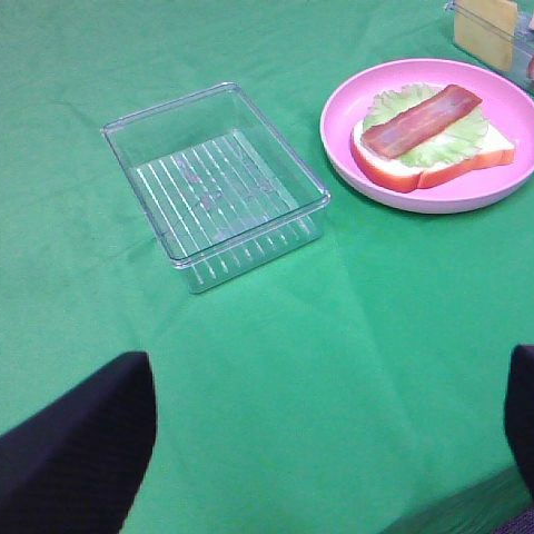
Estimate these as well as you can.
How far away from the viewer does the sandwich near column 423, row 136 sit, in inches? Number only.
19.9
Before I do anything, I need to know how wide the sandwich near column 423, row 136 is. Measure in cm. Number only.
13.2
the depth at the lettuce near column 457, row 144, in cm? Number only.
50.2
